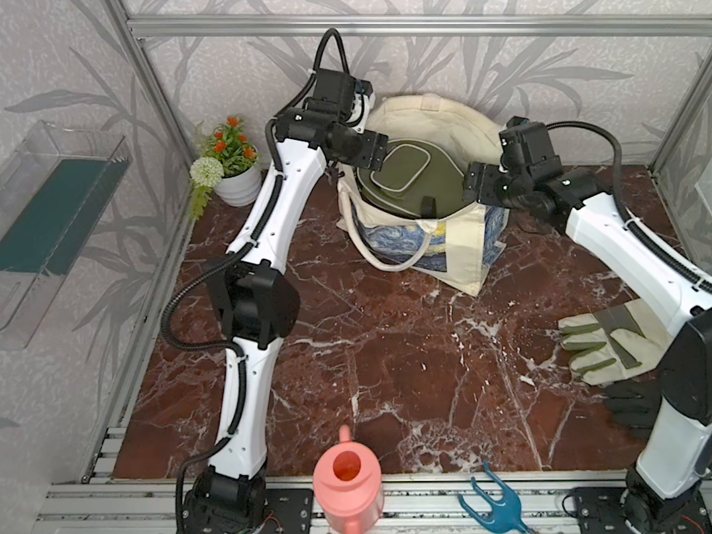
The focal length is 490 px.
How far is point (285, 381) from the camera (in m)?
0.892
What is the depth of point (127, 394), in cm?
89.7
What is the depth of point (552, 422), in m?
0.846
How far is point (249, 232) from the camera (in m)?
0.596
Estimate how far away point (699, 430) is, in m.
0.530
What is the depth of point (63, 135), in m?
0.784
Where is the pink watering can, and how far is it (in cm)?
(349, 494), 66.9 cm
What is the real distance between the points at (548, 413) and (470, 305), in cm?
24.2
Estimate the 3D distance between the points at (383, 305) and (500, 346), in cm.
24.3
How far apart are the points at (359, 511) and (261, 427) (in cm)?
17.3
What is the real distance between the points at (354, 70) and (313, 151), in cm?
47.9
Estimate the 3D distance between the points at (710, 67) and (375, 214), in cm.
78.5
